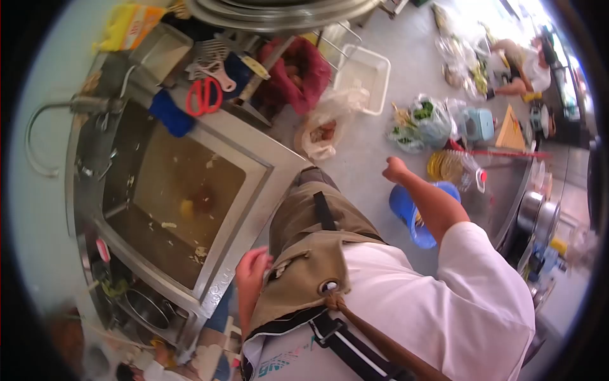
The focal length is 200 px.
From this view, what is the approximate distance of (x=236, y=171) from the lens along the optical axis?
602 mm

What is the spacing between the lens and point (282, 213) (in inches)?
28.11

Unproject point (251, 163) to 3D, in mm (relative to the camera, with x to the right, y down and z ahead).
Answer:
(-128, -52, 451)

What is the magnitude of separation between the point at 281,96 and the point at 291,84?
0.20m

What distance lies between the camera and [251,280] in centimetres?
34.3

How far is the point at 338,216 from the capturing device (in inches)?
19.04

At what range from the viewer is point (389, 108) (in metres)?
1.24

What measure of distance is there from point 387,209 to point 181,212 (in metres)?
1.31

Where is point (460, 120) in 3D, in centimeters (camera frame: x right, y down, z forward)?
(131.6, -55.4, 119.8)

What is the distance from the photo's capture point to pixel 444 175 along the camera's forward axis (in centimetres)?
119.8

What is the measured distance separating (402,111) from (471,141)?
0.80 m

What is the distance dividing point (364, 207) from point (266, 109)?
0.94 meters

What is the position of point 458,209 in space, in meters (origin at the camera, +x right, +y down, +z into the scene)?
(0.296, 0.047, 0.291)

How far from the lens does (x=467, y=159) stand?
978mm

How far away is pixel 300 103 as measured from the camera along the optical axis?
89.3 centimetres

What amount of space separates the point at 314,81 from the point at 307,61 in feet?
0.42

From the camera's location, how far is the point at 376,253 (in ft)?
1.03
